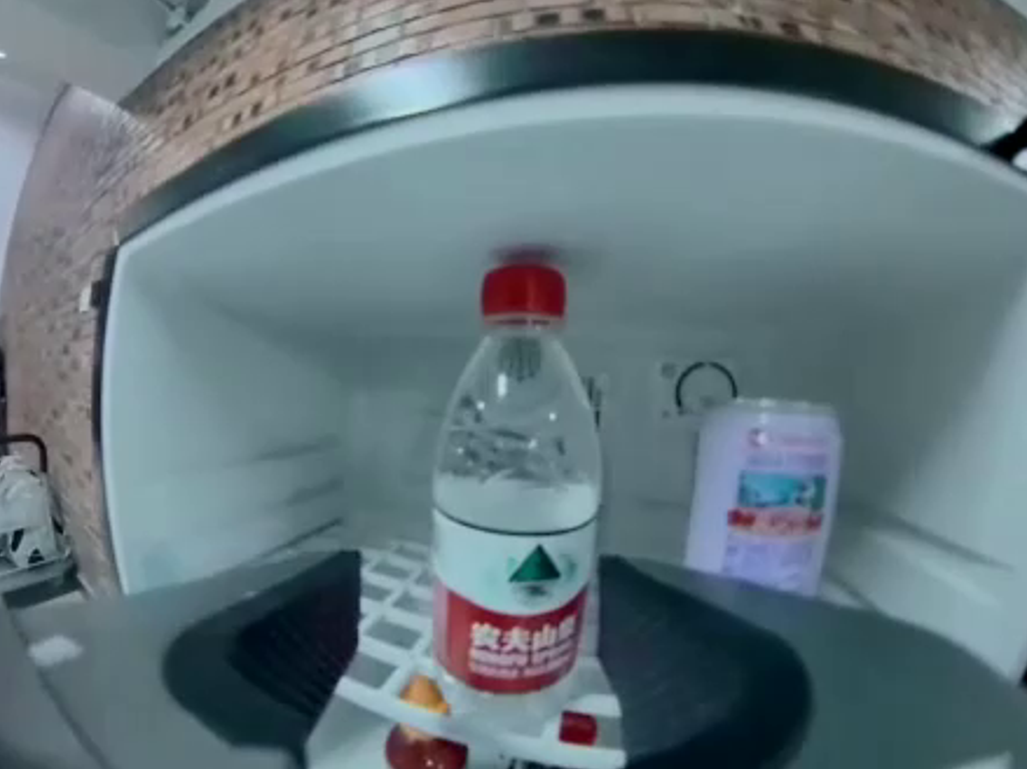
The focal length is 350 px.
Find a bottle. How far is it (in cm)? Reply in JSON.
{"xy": [520, 442], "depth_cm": 10.9}
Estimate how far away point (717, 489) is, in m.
0.10
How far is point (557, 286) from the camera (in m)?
0.12
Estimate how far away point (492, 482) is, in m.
0.11
